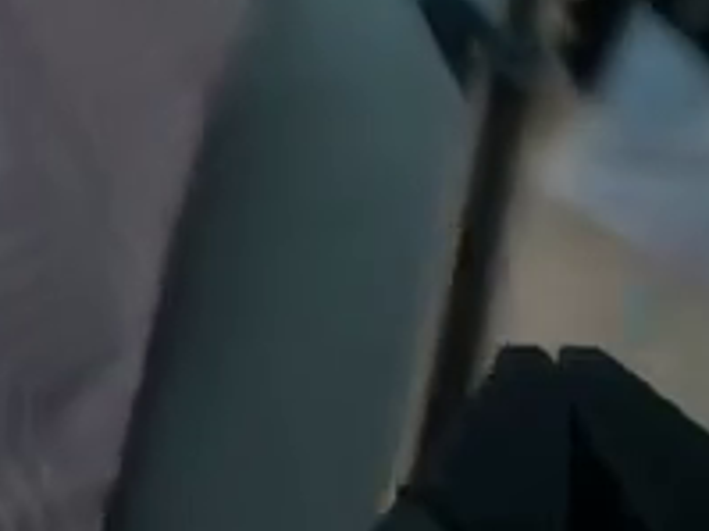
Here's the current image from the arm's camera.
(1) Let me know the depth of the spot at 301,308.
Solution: about 1.42 metres
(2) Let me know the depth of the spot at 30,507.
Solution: about 1.20 metres
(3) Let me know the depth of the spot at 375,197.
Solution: about 1.47 metres
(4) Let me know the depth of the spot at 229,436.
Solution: about 1.37 metres
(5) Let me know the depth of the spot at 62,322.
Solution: about 1.24 metres
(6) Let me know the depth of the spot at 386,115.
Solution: about 1.54 metres
